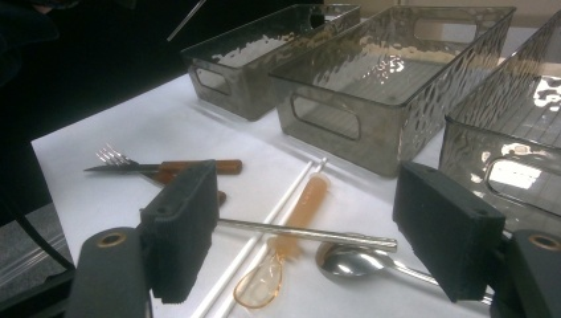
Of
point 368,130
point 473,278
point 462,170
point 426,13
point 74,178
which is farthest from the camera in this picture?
point 426,13

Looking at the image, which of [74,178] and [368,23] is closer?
[74,178]

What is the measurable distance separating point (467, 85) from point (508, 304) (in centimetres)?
31.0

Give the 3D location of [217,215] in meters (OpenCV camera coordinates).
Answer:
(-0.023, 0.020, 0.105)

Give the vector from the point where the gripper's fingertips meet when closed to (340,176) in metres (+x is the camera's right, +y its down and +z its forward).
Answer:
(0.049, 0.010, 0.165)

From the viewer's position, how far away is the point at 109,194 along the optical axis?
12.63 inches

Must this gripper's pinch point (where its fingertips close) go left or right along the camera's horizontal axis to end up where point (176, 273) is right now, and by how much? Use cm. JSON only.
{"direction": "left", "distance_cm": 3.4}

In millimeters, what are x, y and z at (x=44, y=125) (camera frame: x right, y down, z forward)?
(-841, -122, 1017)

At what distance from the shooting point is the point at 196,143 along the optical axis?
0.37 metres

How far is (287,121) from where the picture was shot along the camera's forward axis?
33.0 centimetres

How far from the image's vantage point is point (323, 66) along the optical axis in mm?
366

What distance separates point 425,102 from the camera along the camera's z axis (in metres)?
0.24

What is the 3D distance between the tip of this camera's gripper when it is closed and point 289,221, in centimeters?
13.3

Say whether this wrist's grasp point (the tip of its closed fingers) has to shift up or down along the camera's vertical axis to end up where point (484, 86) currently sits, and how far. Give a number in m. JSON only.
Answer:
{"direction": "up", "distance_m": 0.063}

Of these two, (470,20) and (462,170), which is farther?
(470,20)

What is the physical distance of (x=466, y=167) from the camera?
0.650 ft

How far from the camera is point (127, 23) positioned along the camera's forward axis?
3.305 feet

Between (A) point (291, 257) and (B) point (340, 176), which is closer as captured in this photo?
(A) point (291, 257)

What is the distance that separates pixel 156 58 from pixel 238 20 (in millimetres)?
379

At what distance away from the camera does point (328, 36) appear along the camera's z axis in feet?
1.39

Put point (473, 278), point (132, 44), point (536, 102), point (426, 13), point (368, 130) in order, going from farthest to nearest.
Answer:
point (132, 44), point (426, 13), point (536, 102), point (368, 130), point (473, 278)

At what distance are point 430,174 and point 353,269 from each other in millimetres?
129

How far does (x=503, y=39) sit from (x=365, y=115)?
0.801 ft

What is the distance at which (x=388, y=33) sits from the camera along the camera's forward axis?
43.9 centimetres

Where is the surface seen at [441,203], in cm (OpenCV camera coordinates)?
(4.4, 1.2, 7.8)

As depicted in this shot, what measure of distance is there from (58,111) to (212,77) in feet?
3.06

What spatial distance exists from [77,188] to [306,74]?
0.30 m
